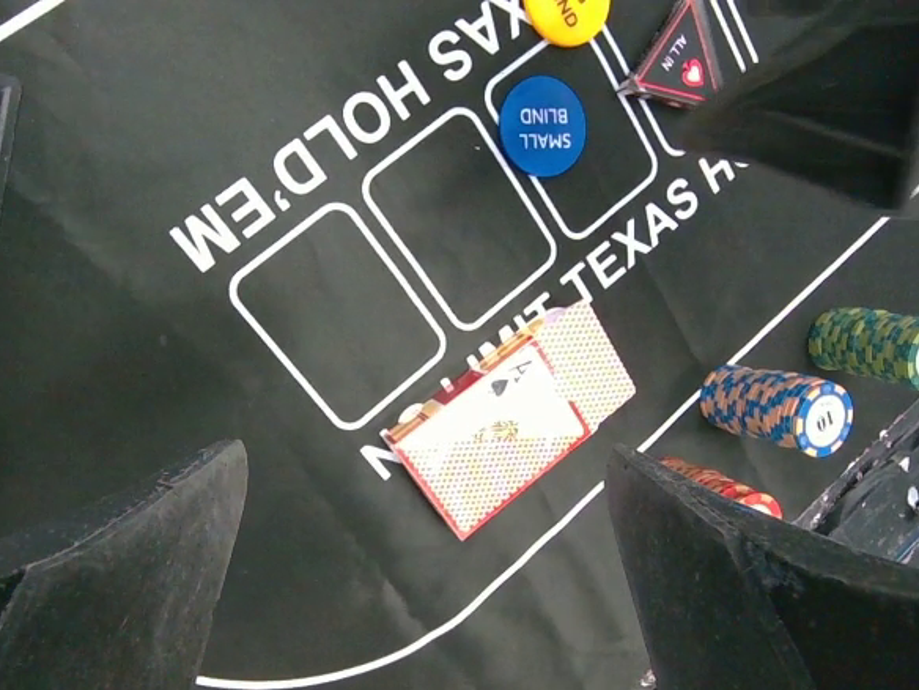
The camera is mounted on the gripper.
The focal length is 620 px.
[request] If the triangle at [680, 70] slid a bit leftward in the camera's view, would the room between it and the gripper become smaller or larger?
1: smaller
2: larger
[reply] 1
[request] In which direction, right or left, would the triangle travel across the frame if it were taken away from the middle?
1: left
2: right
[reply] 2
